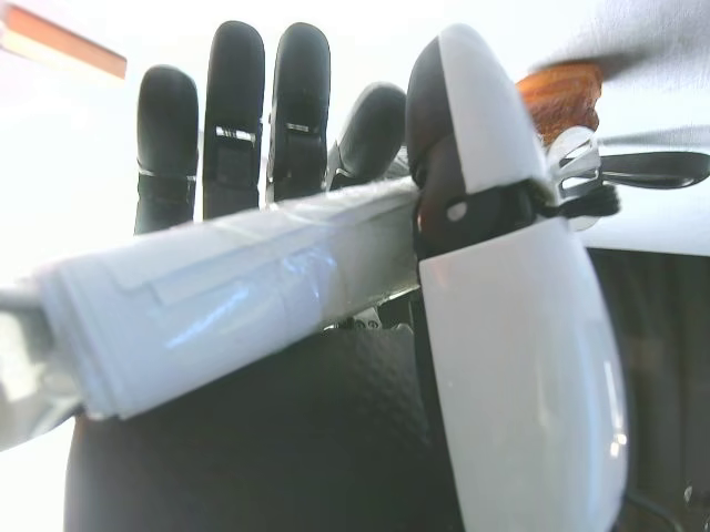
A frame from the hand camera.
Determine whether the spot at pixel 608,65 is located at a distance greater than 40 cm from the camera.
No.
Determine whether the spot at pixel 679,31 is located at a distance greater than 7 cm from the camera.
Yes.
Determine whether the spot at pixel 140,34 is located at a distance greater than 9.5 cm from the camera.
Yes.
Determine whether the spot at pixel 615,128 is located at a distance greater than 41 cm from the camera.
No.
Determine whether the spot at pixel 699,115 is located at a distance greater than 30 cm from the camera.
No.
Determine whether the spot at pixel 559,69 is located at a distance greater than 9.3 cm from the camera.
Yes.
